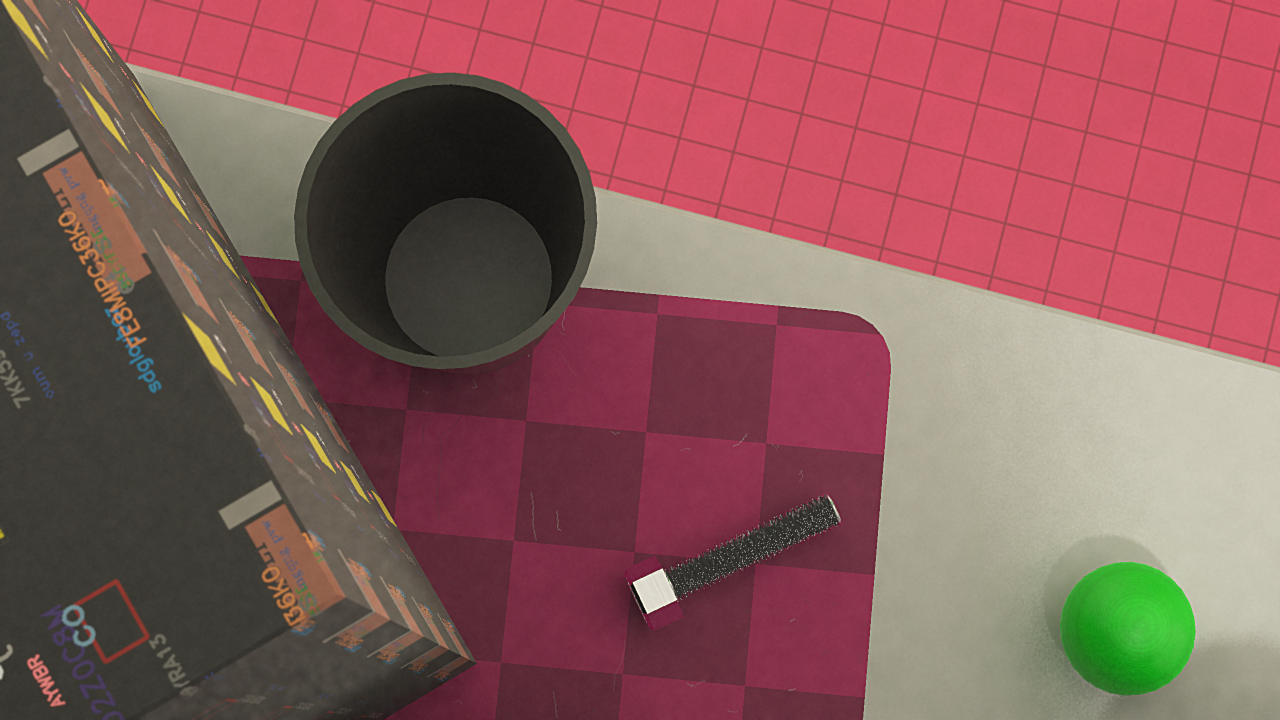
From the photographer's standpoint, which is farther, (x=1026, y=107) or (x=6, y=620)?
(x=1026, y=107)

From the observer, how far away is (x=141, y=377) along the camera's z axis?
0.371 metres

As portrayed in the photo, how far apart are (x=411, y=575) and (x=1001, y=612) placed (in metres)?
0.167

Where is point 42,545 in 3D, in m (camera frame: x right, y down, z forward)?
(-0.090, 0.028, 0.366)

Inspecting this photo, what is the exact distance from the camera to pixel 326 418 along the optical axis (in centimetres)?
61.6

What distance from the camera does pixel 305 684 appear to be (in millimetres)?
451

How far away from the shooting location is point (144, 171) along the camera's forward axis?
48.0 centimetres

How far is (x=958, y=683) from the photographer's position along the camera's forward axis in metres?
0.646

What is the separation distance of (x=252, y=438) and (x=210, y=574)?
22 millimetres

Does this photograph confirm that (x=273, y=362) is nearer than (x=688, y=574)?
Yes

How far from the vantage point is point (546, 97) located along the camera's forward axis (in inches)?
63.50

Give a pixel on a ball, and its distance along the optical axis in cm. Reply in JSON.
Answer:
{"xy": [1127, 628], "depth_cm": 61.4}

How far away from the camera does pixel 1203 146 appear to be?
1606mm

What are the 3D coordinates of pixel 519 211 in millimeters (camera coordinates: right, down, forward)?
(-33, -40, 660)

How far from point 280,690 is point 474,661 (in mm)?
205

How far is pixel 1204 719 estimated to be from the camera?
0.644m

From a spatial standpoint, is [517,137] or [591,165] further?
[591,165]

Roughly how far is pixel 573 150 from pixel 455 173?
67mm
